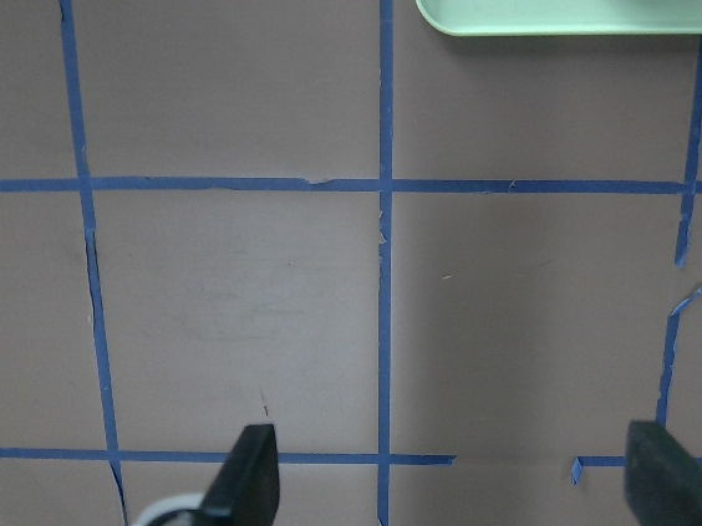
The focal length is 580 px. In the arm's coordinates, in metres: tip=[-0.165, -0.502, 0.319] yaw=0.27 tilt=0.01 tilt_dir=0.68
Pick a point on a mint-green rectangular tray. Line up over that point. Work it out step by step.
Mint-green rectangular tray: pixel (457, 18)
Spot straight below the gripper: (427, 264)
Offset right in the picture ≈ 0.024 m
Offset up in the picture ≈ 0.185 m
Picture right, in the arm's axes = (cos(yaw), sin(yaw)) = (cos(0.27), sin(0.27)) = (0.964, 0.267)
Picture up, in the arm's axes = (-sin(yaw), cos(yaw)) = (-0.267, 0.964)
Move = offset right × picture right + offset up × picture up = 0.024 × (0.964, 0.267) + 0.185 × (-0.267, 0.964) = (-0.026, 0.185) m
New position = tip + move = (-0.165, -0.502) + (-0.026, 0.185) = (-0.191, -0.317) m
Length of the move = √((-0.026)² + 0.185²) = 0.187 m
Lined up already (within 0.02 m)? 0.187 ≥ 0.02, so no
